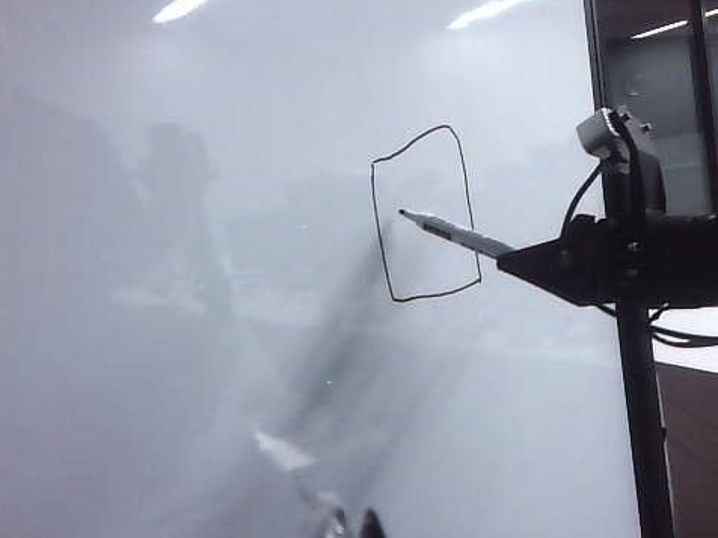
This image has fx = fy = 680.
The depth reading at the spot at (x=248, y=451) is 49.4 cm.
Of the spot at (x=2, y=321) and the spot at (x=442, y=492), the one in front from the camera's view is the spot at (x=2, y=321).
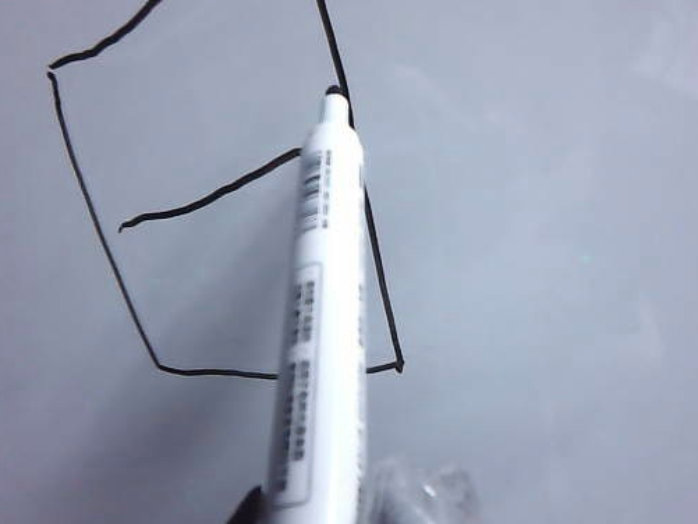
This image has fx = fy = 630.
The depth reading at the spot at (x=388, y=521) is 8.7 cm.
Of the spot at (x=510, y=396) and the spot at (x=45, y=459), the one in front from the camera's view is the spot at (x=510, y=396).
